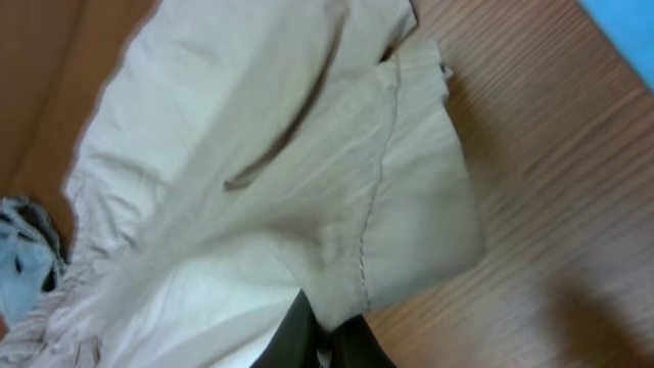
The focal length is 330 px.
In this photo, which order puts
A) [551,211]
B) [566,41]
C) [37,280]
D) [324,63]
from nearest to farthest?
1. [566,41]
2. [551,211]
3. [324,63]
4. [37,280]

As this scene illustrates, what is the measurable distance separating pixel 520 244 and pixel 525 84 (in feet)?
0.464

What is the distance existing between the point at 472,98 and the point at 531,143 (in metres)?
0.063

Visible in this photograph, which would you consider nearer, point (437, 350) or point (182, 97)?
point (437, 350)

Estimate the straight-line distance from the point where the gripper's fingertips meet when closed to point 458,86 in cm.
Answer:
26.5

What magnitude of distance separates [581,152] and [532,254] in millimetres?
96

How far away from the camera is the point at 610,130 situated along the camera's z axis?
25.9 centimetres

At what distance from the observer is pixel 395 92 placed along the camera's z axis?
30.5 cm

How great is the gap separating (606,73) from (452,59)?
0.375 feet

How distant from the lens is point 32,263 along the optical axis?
0.594 meters

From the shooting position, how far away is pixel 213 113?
38.5 centimetres

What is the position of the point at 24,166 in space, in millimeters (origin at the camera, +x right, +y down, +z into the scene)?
(-559, -31, 612)

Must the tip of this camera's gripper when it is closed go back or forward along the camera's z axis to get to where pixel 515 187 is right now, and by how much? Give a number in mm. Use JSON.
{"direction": "forward", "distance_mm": 198}

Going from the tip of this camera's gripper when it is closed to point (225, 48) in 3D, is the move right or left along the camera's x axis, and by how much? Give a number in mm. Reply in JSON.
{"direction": "left", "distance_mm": 111}

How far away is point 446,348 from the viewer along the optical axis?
13.62 inches

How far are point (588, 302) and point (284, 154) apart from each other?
1.015ft

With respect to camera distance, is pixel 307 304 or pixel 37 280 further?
pixel 37 280

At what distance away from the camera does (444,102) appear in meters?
0.289

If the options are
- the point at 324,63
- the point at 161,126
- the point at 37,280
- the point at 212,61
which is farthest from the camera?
the point at 37,280

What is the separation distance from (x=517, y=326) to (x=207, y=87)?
411 mm

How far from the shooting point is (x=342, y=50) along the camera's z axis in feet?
1.074

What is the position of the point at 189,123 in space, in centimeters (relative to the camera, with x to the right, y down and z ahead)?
(-16.2, -7.2, 39.9)

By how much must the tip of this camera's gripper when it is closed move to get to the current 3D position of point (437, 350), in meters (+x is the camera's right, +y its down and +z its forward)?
(0.121, 0.143, 0.255)

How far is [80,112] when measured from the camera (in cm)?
51.8

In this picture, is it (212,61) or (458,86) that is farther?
(212,61)

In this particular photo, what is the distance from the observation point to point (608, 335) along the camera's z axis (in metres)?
0.284

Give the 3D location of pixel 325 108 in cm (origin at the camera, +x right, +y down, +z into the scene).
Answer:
(0.1, -7.5, 33.6)
